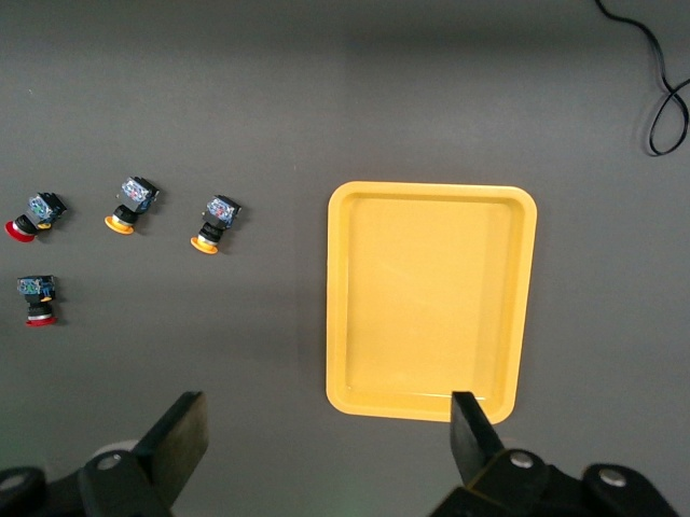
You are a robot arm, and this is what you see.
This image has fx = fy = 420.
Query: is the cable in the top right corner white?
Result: no, it's black
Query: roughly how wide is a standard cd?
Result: about 12 cm across
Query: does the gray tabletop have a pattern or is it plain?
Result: it's plain
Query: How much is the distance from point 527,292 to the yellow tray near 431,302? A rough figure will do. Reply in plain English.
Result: A straight line from point 527,292 to the yellow tray near 431,302 would be 13 centimeters long.
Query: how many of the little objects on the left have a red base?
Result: two of them have a red base.
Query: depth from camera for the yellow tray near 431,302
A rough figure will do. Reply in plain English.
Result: The camera sees the yellow tray near 431,302 at a depth of 59 centimeters.
